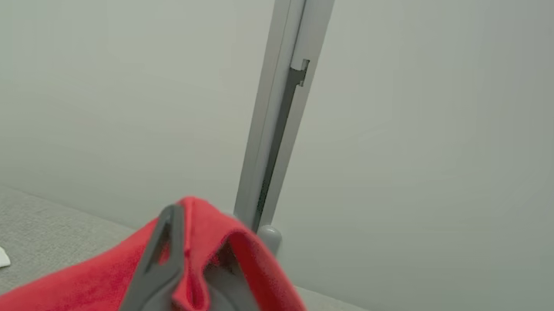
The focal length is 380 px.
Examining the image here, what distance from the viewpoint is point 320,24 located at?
48.6cm

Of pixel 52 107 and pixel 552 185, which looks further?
pixel 52 107

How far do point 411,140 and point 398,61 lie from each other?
0.097m

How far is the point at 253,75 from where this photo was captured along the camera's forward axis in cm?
52.2

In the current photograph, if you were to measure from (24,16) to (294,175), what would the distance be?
1.601ft

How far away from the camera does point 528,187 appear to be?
511 mm

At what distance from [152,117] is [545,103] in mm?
485

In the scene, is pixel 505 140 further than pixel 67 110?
No

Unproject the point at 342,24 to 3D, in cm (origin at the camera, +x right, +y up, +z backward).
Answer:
(7.2, 15.1, -48.0)

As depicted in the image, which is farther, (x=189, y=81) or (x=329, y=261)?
(x=329, y=261)

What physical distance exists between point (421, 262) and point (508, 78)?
25.7 cm

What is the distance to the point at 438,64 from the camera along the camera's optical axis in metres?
0.479

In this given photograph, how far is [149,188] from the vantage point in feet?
2.041

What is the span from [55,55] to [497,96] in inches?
23.75

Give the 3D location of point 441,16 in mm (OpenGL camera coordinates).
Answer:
(170, 147, -461)

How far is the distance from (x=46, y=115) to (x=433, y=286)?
26.71 inches

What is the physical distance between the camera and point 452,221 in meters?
0.542

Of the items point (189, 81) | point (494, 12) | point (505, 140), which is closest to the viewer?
point (494, 12)

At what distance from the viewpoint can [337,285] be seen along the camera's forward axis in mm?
617

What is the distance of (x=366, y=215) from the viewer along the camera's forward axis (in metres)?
0.563

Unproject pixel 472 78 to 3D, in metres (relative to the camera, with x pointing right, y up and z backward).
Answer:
(0.212, 0.083, -0.478)

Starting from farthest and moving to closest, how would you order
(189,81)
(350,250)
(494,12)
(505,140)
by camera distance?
(350,250) → (189,81) → (505,140) → (494,12)

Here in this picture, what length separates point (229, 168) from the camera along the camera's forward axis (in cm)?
58.0
